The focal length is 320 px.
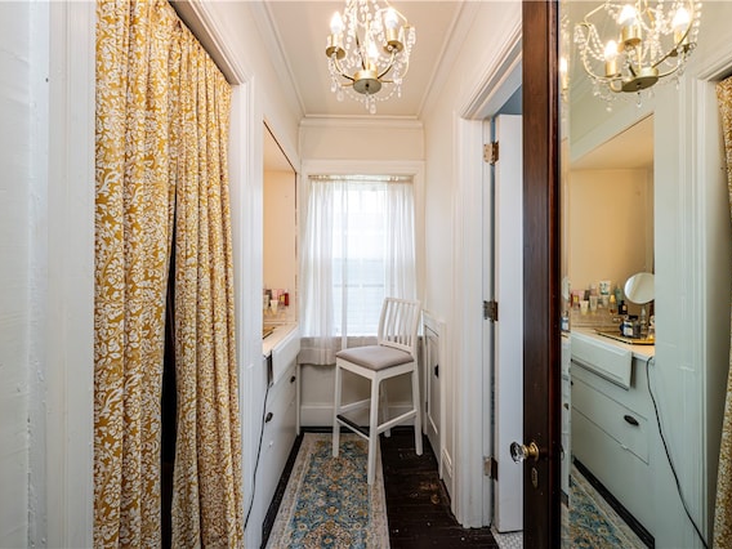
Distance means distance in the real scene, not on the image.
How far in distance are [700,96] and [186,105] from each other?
1.25m

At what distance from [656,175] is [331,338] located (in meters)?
2.43

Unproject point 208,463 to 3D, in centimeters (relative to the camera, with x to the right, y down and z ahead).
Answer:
(-52, 62, 106)

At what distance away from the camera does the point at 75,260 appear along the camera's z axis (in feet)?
1.72

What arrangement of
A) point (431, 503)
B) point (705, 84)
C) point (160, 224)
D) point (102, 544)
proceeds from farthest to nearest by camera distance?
point (431, 503), point (160, 224), point (102, 544), point (705, 84)

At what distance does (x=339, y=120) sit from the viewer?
2.70 metres

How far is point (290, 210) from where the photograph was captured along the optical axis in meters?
2.74

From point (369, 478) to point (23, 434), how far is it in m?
1.98

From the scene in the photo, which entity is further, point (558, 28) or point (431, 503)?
point (431, 503)

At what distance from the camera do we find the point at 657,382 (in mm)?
602

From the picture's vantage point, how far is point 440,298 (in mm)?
2230

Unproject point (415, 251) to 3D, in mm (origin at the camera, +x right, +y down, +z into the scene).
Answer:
(433, -196, 2818)

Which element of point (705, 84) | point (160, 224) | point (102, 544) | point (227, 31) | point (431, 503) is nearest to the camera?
point (705, 84)

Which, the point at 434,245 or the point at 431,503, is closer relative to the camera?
the point at 431,503

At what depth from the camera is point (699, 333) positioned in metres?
0.54

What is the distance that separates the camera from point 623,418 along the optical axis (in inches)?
25.8

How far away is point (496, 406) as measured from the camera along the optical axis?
5.45 ft

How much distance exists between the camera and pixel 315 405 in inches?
110

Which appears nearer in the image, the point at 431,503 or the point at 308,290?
the point at 431,503

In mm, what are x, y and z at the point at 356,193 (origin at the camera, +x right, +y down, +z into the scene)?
(-82, -700, 2819)

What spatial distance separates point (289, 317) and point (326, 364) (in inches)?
19.8

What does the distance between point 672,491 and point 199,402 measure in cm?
120

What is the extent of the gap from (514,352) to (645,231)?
3.85 ft
